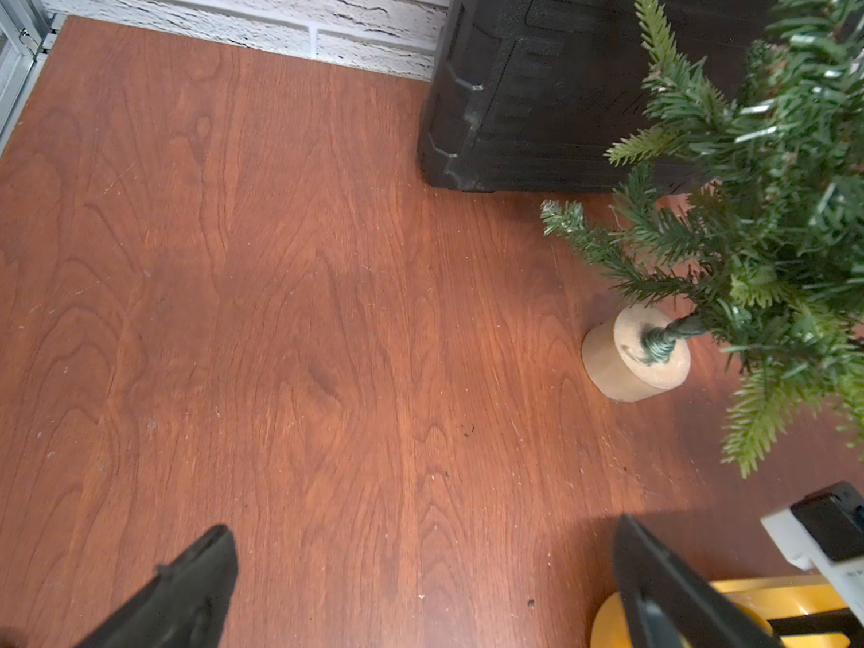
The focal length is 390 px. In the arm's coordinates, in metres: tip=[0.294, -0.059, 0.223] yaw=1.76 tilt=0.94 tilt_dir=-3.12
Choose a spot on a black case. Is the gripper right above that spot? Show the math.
Black case: at (536, 96)
Going straight down, the gripper lands at: (363, 523)
Error right in the picture ~ 0.110 m
Error up in the picture ~ 0.286 m
Picture right, in the arm's axes = (cos(yaw), sin(yaw)) = (cos(1.76), sin(1.76)) = (-0.188, 0.982)
Picture up, in the arm's axes = (-sin(yaw), cos(yaw)) = (-0.982, -0.188)
Move = error right * picture right + error up * picture up = 0.110 * (-0.188, 0.982) + 0.286 * (-0.982, -0.188) = (-0.302, 0.054) m
New position = tip + move = (0.294, -0.059) + (-0.302, 0.054) = (-0.008, -0.005) m
Length of the move = sqrt((-0.302)**2 + 0.054**2) = 0.307 m
Lined up (within 0.02 m)? 0.307 >= 0.02, so no
